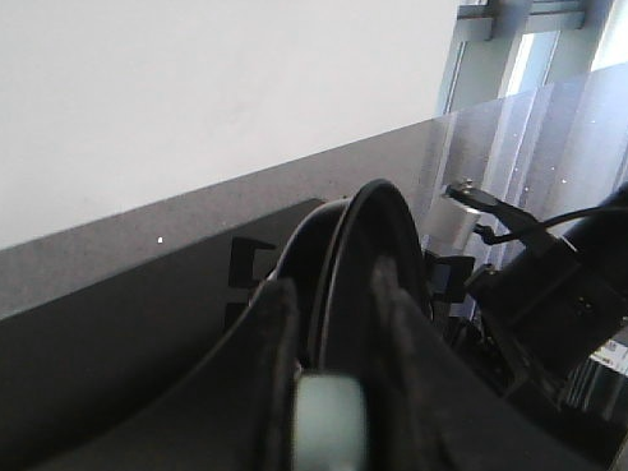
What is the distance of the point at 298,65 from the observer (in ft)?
2.66

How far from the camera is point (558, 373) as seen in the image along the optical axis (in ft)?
1.07

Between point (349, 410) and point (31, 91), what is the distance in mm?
541

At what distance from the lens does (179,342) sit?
517 millimetres

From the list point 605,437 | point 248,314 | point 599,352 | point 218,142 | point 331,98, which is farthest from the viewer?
point 331,98

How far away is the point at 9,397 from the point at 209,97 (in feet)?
1.28

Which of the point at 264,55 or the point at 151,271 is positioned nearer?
the point at 151,271

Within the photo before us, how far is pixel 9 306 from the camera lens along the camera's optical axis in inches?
21.14

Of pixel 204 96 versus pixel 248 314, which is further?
pixel 204 96

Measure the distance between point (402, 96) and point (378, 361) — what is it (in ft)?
3.27

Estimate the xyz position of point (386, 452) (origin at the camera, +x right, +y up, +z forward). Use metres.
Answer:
(0.010, -0.031, 0.093)

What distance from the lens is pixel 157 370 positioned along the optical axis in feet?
1.57

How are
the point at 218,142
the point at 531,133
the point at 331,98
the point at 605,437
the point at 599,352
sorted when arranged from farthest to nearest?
the point at 531,133 > the point at 331,98 > the point at 218,142 > the point at 599,352 > the point at 605,437

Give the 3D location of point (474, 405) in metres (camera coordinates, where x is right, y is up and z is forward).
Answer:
(0.020, -0.021, 0.081)

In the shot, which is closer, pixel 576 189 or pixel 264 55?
pixel 264 55

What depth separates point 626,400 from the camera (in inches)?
20.42

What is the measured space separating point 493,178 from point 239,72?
0.44m

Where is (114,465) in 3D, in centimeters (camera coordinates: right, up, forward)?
(-1.9, -2.1, 6.2)

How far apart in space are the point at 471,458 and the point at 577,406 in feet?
1.61

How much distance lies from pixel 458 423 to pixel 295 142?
814 mm

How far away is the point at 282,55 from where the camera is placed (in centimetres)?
78.0

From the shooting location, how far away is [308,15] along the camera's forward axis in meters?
0.78

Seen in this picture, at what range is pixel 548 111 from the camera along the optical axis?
1379 mm
